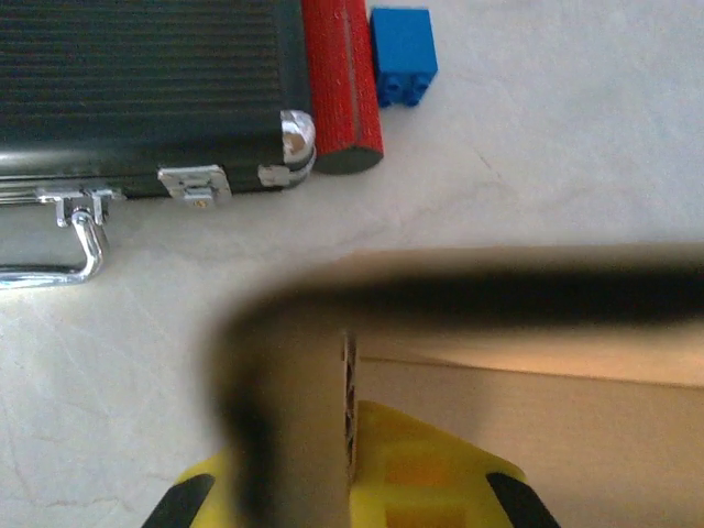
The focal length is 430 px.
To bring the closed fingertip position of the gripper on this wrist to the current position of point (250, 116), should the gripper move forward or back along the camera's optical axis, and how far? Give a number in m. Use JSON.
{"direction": "forward", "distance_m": 0.076}

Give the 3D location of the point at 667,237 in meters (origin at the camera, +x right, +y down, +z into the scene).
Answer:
(0.200, -0.018, 0.265)

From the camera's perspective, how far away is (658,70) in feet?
0.945

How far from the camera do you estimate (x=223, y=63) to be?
0.171 meters

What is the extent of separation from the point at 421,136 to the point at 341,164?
6.1 centimetres

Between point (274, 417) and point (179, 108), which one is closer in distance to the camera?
point (179, 108)

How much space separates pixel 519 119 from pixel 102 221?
238mm

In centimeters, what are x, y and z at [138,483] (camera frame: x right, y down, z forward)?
(-9.6, 10.1, 19.8)

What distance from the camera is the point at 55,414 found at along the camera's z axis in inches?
7.79

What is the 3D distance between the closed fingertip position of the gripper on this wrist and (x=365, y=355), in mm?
112

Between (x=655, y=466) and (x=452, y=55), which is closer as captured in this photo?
(x=655, y=466)

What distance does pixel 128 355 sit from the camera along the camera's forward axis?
20.7cm

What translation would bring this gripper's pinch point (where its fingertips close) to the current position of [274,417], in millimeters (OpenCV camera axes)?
(-36, 40, 120)

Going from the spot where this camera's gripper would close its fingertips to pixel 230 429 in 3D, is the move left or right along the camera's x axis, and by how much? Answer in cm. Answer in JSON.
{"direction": "left", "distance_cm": 5.7}

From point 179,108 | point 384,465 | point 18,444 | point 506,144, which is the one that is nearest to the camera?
point 384,465

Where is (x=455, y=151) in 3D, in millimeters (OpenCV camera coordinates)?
(65, -67, 254)

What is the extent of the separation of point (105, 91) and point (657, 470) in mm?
288

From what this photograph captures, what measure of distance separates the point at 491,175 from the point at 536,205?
3.2 centimetres

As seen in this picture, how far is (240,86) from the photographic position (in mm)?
170

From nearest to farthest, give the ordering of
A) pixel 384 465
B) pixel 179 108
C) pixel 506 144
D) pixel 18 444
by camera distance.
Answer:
pixel 384 465 → pixel 179 108 → pixel 18 444 → pixel 506 144

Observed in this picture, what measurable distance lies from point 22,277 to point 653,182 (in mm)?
358

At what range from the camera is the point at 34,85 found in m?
0.158

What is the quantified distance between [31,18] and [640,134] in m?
0.330

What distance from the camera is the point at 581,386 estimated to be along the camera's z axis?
20.5cm

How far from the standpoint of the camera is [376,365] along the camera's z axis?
20.5 cm

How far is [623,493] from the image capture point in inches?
7.76
